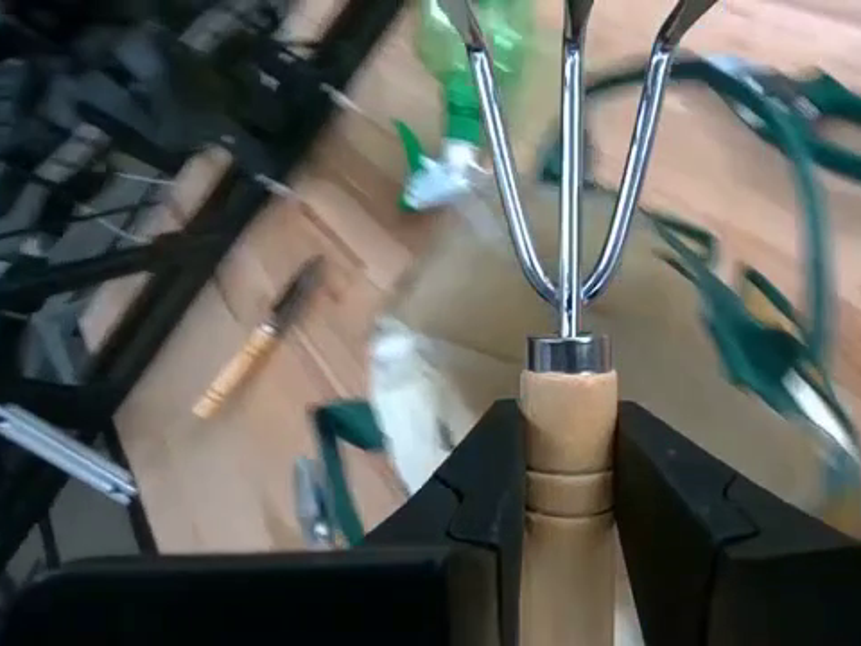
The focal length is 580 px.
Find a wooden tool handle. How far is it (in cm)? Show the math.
Location: (262, 340)
Edge pixels: (196, 416), (272, 329)
Apparent span = √((272 - 196)² + (416 - 329)²) = 116 px
True span ≈ 10.0 cm
Depth = focal length · true span / apparent span = 580 · 10.0 / 116 = 50.0 cm
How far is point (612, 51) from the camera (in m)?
0.42
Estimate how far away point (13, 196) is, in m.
0.79
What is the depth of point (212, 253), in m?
0.59
